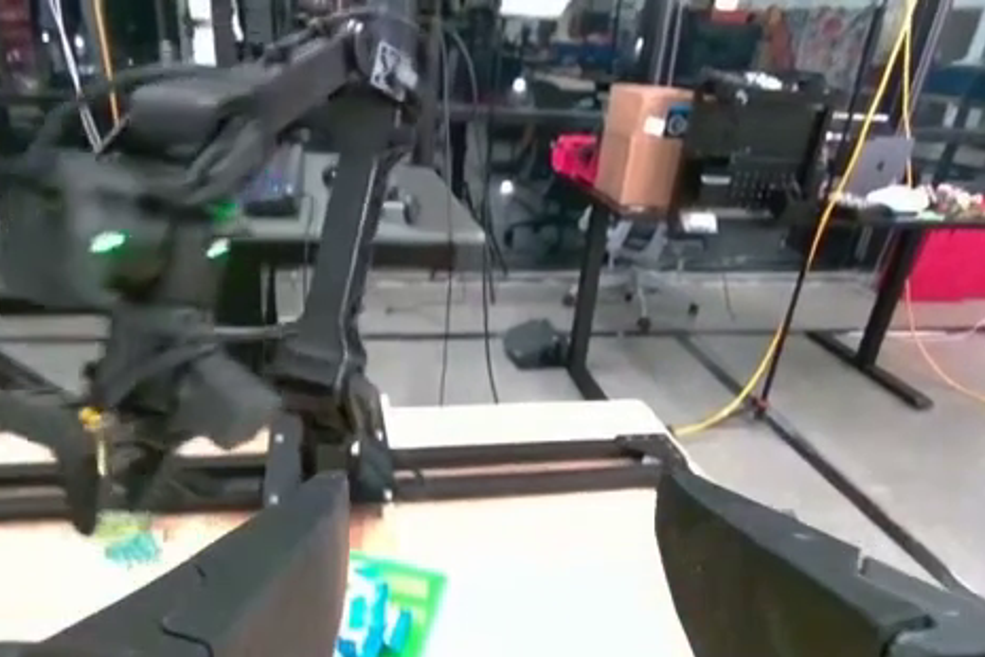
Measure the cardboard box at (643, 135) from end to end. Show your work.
True size ≈ 37.5 cm
Edge pixels: (630, 206), (652, 87)
Size in the image = √((652 - 630)² + (206 - 87)²) = 121 px
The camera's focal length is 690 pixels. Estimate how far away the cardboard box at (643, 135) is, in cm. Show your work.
Depth = focal length × true size / size in the image = 690 × 37.5 / 121 = 213.8 cm
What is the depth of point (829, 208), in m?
2.319
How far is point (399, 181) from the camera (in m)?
1.288
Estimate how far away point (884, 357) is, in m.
3.260
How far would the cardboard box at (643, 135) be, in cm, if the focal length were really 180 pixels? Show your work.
Depth = focal length × true size / size in the image = 180 × 37.5 / 121 = 55.8 cm
